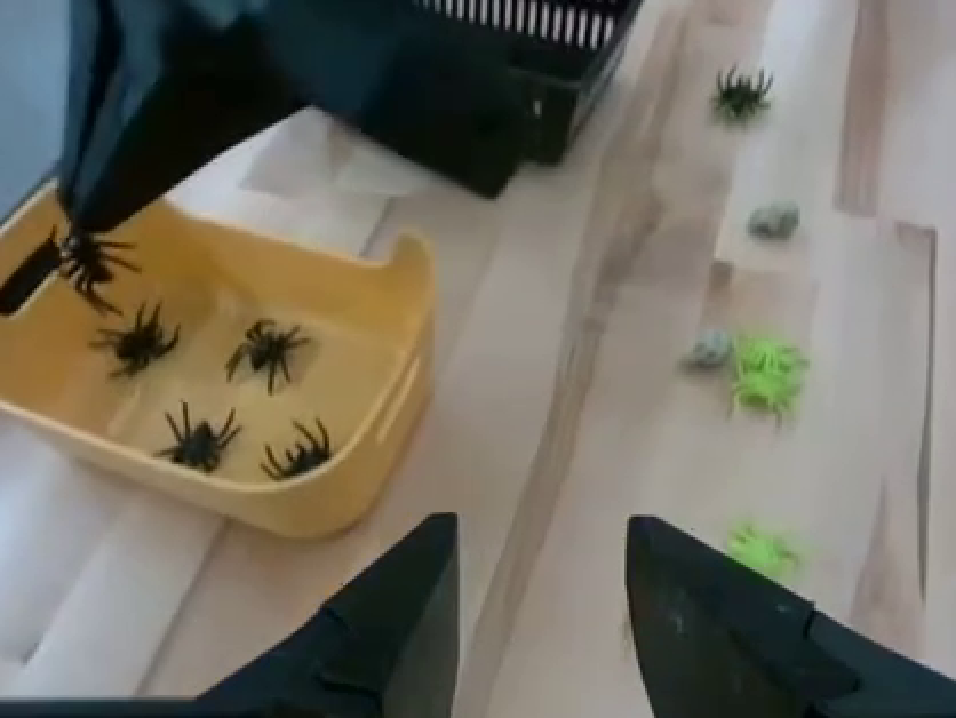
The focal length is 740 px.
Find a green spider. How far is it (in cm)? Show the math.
Location: (758, 547)
Edges: (729, 533), (797, 567)
Size in pixels = √((797 - 729)² + (567 - 533)²) = 76 px
Real size ≈ 2.3 cm
Distance from the camera = focal length × real size / size in pixels = 740 × 2.3 / 76 = 22.4 cm
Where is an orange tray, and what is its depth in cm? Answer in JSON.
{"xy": [225, 275], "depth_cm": 29.5}
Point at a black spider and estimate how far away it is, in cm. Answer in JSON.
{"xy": [204, 442], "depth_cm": 26.6}
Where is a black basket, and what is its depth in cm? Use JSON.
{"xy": [559, 37], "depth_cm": 37.8}
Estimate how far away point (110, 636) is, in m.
0.24
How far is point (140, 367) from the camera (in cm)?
28.6
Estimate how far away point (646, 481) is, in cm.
25.6
